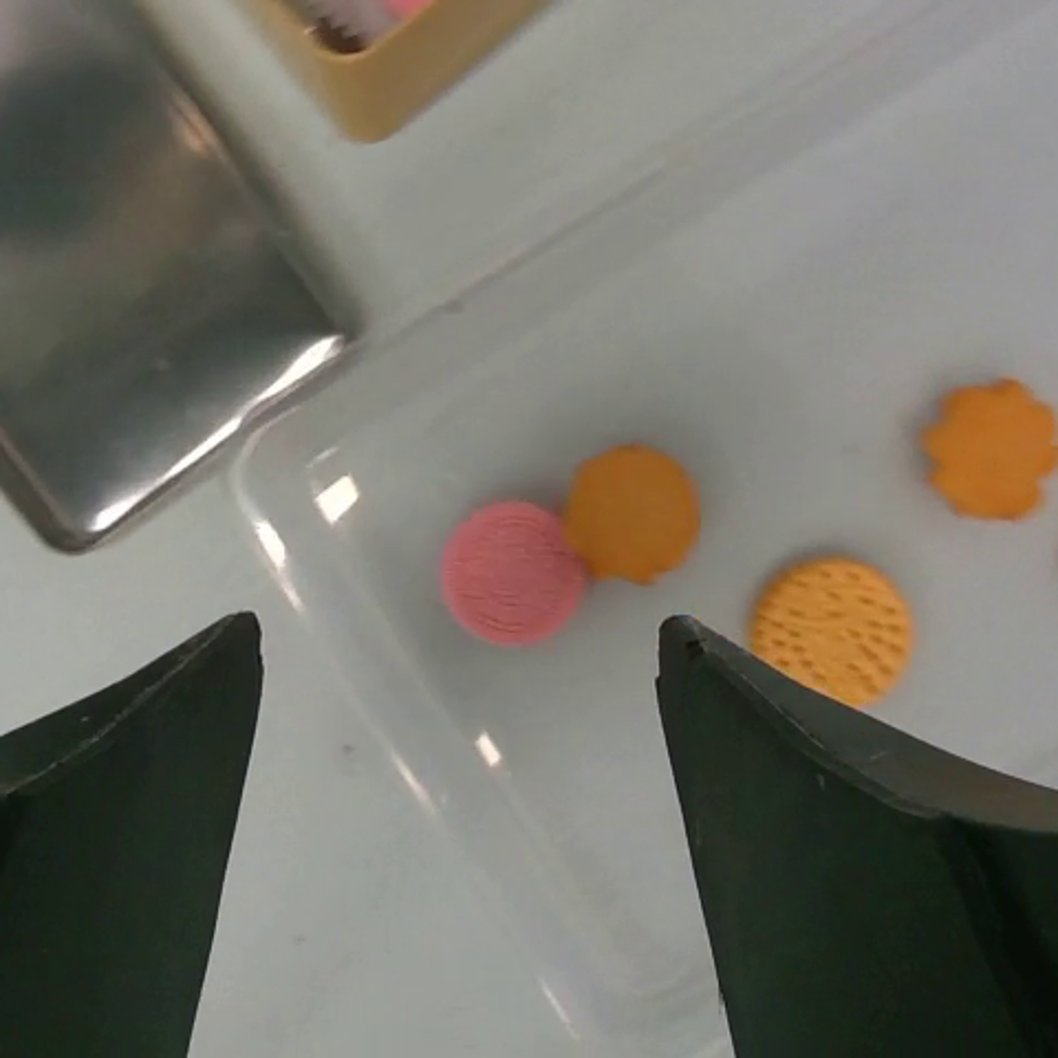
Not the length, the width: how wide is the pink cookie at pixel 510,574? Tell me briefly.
Around 0.041 m, I'd say.
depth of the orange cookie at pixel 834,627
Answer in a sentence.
It's about 0.262 m away.
